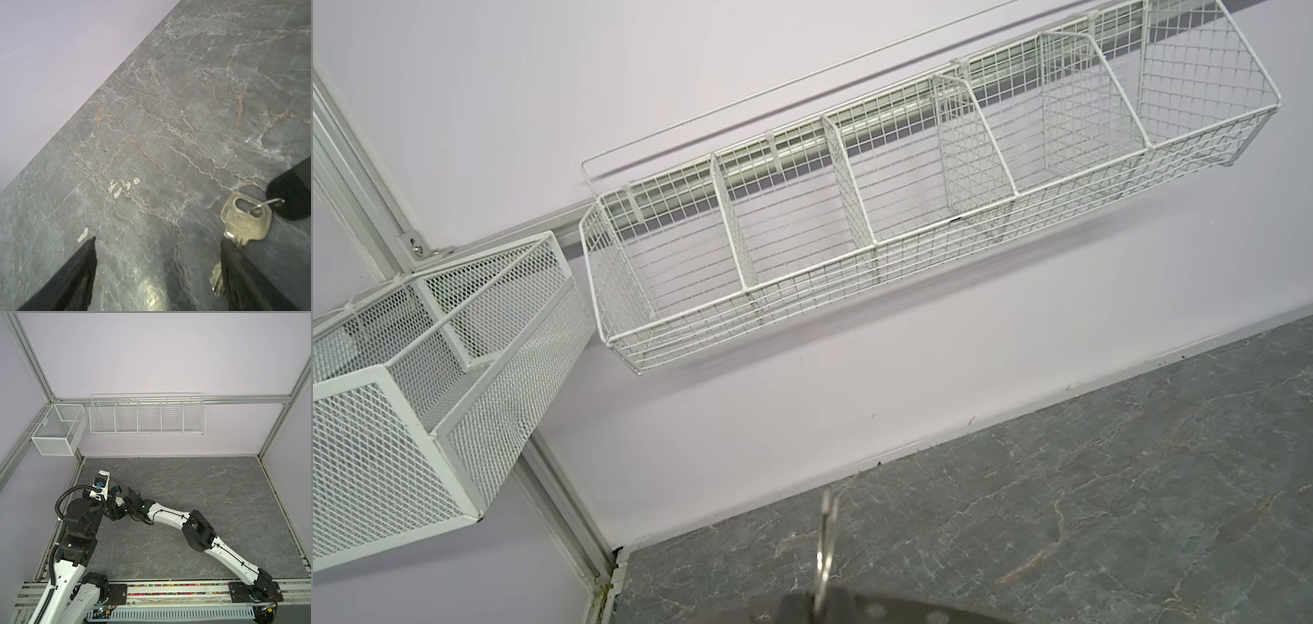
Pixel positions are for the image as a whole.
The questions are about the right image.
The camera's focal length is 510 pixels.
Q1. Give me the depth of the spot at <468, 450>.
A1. 0.297 m.

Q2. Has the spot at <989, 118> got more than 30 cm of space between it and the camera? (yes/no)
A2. Yes.

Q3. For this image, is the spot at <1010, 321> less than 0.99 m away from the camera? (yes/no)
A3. Yes.

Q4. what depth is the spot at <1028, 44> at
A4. 0.497 m.

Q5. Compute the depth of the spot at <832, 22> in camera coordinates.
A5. 0.481 m.

